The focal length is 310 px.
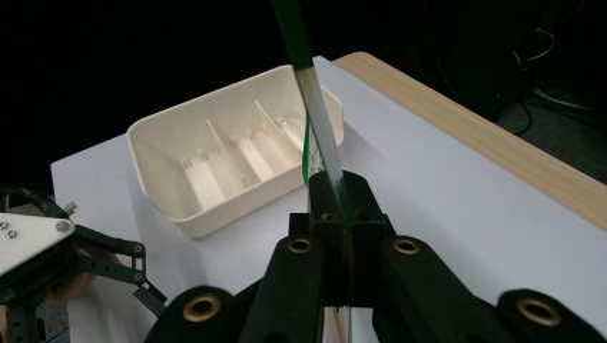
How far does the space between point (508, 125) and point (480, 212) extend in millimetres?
1399

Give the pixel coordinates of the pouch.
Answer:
(315, 120)

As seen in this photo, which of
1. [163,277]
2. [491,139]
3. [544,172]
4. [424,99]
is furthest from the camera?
[424,99]

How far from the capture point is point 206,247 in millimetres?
354

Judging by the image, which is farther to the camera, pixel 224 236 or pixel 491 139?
pixel 491 139

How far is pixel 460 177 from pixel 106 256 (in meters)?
0.393

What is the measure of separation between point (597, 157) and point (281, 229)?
1596mm

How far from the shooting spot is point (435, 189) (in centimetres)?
38.2

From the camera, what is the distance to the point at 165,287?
327 mm

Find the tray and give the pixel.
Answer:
[236,152]

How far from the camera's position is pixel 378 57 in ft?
4.882

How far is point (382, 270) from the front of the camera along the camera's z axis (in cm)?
6.9

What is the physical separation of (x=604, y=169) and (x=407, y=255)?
1.710 metres

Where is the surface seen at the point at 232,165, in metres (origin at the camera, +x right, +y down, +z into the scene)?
(-0.089, -0.009, 0.396)

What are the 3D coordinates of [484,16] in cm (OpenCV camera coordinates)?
(70.1, -60.1, 118.4)

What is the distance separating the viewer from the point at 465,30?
49.86 inches

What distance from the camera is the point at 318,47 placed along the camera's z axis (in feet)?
4.426

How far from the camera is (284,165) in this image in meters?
0.426

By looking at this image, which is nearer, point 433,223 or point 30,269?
point 30,269
